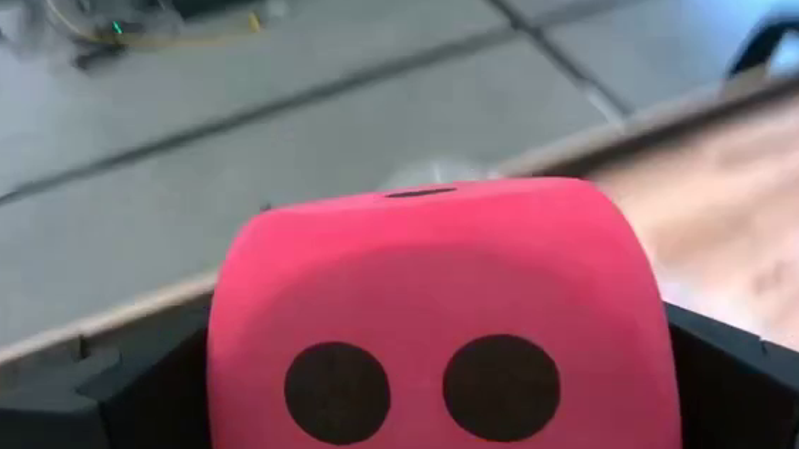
<question>Quick one: fingertip distance to the pink die? (Unit: mm) No need to be exact. Return JSON.</question>
<answer>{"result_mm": 40}</answer>
